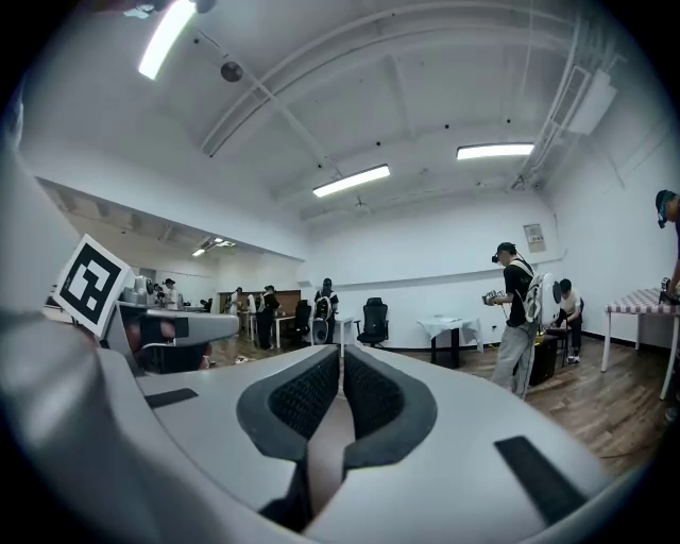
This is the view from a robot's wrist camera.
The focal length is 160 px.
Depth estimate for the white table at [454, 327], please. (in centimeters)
192.4 centimeters
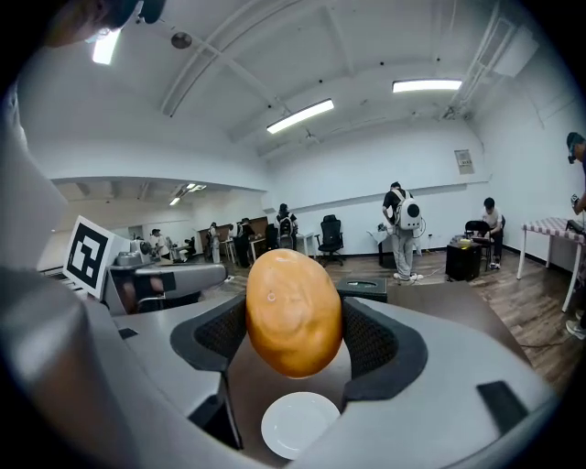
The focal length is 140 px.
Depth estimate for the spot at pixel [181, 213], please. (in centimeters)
665.5 centimeters
